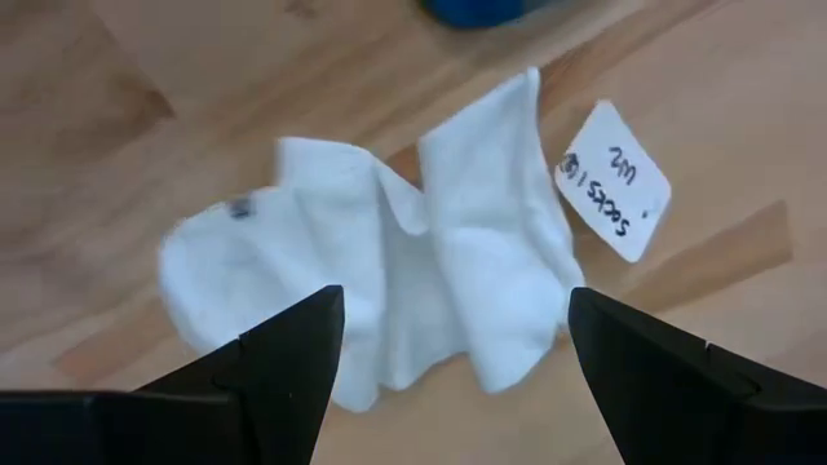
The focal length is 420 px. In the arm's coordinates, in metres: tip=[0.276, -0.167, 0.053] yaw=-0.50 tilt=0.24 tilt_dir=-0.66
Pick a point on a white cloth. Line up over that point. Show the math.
White cloth: pixel (449, 258)
Going straight down, the gripper lands at: (421, 253)
Error right in the picture ≈ 0.007 m
Error up in the picture ≈ 0.002 m
Picture right, in the arm's axes = (cos(yaw), sin(yaw)) = (cos(-0.50), sin(-0.50)) = (0.878, -0.479)
Picture up, in the arm's axes = (-sin(yaw), cos(yaw)) = (0.479, 0.878)
Move = error right × picture right + error up × picture up = 0.007 × (0.878, -0.479) + 0.002 × (0.479, 0.878) = (0.007, -0.002) m
Target = tip + move = (0.276, -0.167) + (0.007, -0.002) = (0.283, -0.169) m
Length of the move = √(0.007² + (-0.002)²) = 0.007 m
Lined up before the move (within 0.02 m)? 0.007 < 0.02, so yes
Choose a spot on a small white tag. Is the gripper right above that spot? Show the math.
Small white tag: pixel (610, 180)
Going straight down, the gripper lands at: (421, 253)
Error right in the picture ≈ 0.071 m
Error up in the picture ≈ 0.020 m
Picture right, in the arm's axes = (cos(yaw), sin(yaw)) = (cos(-0.50), sin(-0.50)) = (0.878, -0.479)
Picture up, in the arm's axes = (-sin(yaw), cos(yaw)) = (0.479, 0.878)
Move = error right × picture right + error up × picture up = 0.071 × (0.878, -0.479) + 0.020 × (0.479, 0.878) = (0.072, -0.016) m
Target = tip + move = (0.276, -0.167) + (0.072, -0.016) = (0.348, -0.183) m
Length of the move = √(0.072² + (-0.016)²) = 0.074 m
Lined up (within 0.02 m)? 0.074 ≥ 0.02, so no
